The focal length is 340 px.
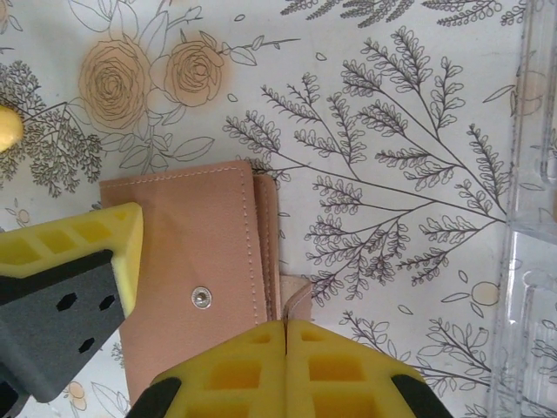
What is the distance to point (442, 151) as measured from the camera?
0.115 meters

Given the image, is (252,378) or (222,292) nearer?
(252,378)

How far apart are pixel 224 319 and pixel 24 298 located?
0.070 metres

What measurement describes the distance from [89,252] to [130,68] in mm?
87

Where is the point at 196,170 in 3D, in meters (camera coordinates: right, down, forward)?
(-0.033, -0.015, 0.133)

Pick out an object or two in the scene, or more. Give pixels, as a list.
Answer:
- clear plastic tray [533,219]

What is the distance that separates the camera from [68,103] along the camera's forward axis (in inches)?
6.31

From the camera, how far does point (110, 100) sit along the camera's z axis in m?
0.153

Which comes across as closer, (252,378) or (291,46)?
(252,378)

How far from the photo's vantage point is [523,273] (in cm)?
11.3

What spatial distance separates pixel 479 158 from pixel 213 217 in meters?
0.096

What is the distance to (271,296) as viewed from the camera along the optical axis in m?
0.136

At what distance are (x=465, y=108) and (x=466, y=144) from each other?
0.012 m

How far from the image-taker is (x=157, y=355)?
0.151 meters

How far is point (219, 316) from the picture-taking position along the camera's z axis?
0.447 feet

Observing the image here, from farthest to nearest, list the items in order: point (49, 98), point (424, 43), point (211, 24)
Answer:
point (49, 98) → point (211, 24) → point (424, 43)

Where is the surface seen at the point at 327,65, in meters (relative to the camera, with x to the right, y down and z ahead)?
(0.017, -0.052, 0.123)

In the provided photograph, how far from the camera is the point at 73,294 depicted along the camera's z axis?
0.320 ft
